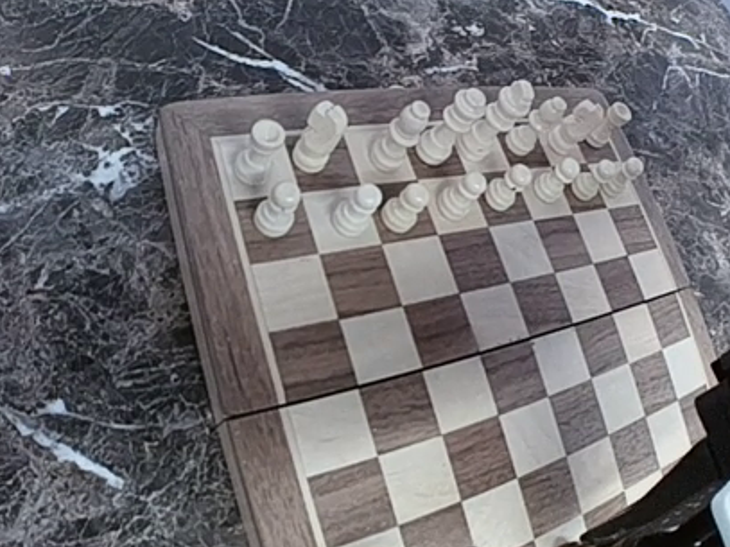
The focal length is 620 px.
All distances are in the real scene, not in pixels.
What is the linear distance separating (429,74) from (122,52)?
0.182 m

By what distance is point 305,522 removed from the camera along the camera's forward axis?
21.9cm

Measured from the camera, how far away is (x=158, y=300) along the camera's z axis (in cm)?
25.5

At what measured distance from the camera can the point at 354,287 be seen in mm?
263

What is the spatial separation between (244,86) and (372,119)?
7.1cm

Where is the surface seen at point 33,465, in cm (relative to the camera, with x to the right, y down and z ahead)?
(-12.9, 7.7, 21.0)

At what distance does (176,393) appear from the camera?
0.243 m

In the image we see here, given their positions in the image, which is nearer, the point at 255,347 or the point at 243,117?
the point at 255,347

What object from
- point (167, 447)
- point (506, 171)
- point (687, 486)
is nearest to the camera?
point (687, 486)

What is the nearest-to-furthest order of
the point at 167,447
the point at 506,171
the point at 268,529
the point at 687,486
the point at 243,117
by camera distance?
the point at 687,486 < the point at 268,529 < the point at 167,447 < the point at 243,117 < the point at 506,171

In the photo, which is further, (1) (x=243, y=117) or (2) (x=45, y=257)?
(1) (x=243, y=117)

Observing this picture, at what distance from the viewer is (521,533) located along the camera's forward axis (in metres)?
0.250

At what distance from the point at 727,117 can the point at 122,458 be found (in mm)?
562

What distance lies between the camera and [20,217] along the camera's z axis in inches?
9.53

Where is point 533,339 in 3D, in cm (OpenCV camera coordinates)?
(8.1, 3.2, 28.8)

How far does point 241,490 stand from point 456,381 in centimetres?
10.3

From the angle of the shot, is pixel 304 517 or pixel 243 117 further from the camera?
pixel 243 117

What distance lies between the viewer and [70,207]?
0.253 meters

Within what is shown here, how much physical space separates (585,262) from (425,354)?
0.116m

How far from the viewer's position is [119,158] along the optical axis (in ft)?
0.885

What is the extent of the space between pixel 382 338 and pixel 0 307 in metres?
0.163

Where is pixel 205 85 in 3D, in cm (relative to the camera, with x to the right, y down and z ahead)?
(-8.2, -9.8, 30.2)

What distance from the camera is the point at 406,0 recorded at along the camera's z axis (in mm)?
384
